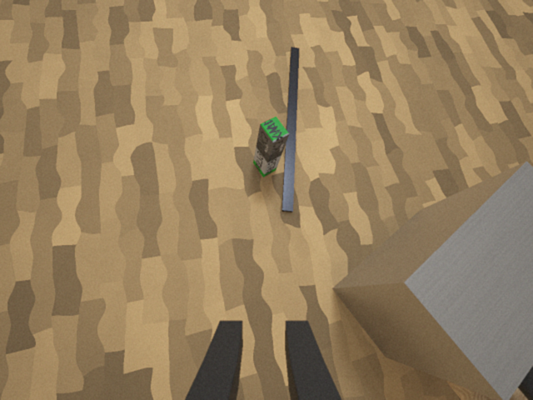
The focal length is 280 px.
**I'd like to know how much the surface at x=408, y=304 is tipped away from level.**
90°.

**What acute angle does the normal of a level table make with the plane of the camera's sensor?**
69°.

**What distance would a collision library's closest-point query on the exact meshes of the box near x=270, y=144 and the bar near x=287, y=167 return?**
0.3 in.

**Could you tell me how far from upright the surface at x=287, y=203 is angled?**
88°.

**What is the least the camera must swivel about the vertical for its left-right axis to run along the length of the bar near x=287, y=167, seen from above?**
86°.

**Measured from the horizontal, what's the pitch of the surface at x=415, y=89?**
0°.

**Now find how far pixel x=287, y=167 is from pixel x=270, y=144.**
2.5 in.

